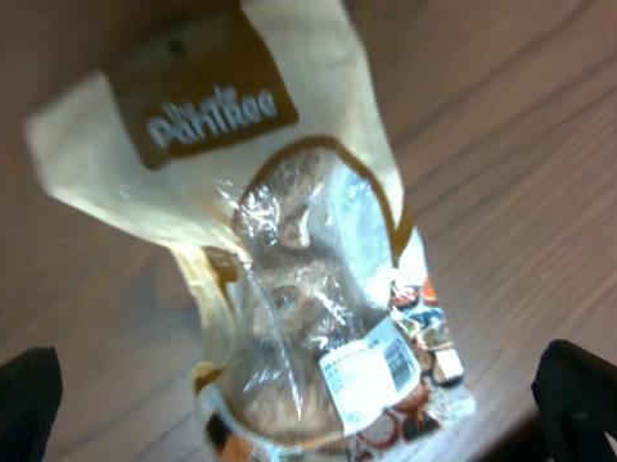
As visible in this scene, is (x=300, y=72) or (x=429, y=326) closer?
(x=300, y=72)

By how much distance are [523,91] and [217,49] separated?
0.15 metres

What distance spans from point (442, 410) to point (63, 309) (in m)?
0.20

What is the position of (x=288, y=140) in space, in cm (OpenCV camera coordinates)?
(-0.9, -3.9, 17.9)

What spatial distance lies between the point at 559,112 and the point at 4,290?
289 mm

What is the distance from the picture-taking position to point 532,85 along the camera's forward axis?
0.681ft

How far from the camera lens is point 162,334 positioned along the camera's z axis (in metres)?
0.21

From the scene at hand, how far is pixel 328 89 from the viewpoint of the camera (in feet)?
0.64

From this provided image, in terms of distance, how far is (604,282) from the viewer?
22.4cm

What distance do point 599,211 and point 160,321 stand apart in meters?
0.23

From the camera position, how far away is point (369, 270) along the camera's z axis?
198 mm

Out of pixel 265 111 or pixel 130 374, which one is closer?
pixel 265 111

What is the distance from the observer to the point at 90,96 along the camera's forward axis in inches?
7.00

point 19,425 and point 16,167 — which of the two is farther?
point 16,167

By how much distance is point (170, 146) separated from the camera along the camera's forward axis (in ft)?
0.54

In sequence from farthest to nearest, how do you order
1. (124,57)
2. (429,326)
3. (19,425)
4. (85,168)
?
(429,326)
(124,57)
(85,168)
(19,425)

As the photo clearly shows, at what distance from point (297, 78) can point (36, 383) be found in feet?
0.51

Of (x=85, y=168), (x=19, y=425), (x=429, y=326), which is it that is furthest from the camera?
(x=429, y=326)

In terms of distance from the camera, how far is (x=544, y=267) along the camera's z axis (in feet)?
0.72

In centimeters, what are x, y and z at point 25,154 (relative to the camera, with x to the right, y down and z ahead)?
(-13.5, -3.6, 19.1)

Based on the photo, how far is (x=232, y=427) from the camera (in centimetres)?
17.3

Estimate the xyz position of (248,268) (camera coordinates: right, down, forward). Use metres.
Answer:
(-0.025, 0.016, 0.175)

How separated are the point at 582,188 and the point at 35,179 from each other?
10.68 inches
